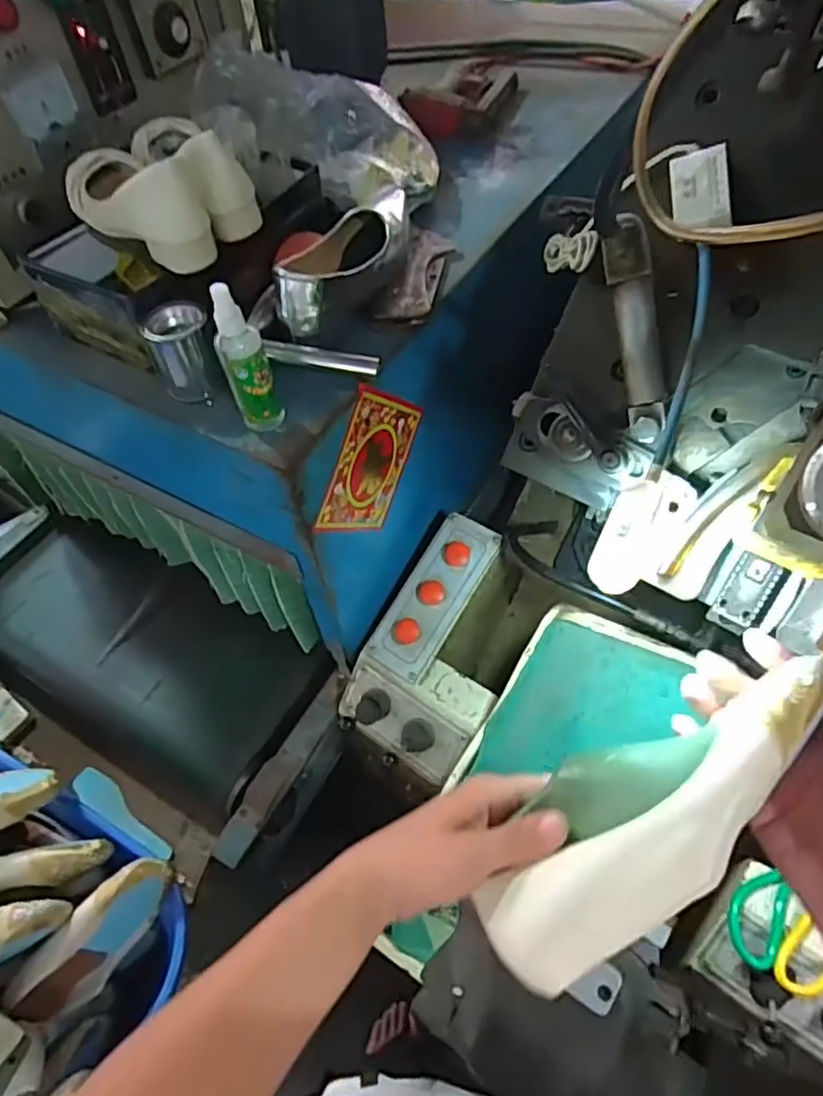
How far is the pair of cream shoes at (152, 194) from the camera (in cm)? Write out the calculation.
Edge pixels: (68, 203), (257, 203)
True span parallel to the image plane ≈ 18.6 cm
Apparent span = 257 − 68 = 189 px
Focal length ≈ 640 px
Distance = focal length × true span ÷ apparent span = 640 × 18.6 ÷ 189 = 63.0 cm
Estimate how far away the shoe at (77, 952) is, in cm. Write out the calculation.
Edge pixels: (168, 866), (20, 1020)
True span parallel to the image plane ≈ 24.2 cm
Apparent span = √((168 − 20)² + (1020 − 866)²) = 214 px
Distance = focal length × true span ÷ apparent span = 640 × 24.2 ÷ 214 = 72.4 cm
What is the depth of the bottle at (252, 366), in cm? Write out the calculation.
Edge pixels: (218, 283), (267, 432)
True span parallel to the image plane ≈ 13.7 cm
Apparent span = √((267 − 218)² + (432 − 283)²) = 157 px
Distance = focal length × true span ÷ apparent span = 640 × 13.7 ÷ 157 = 55.8 cm
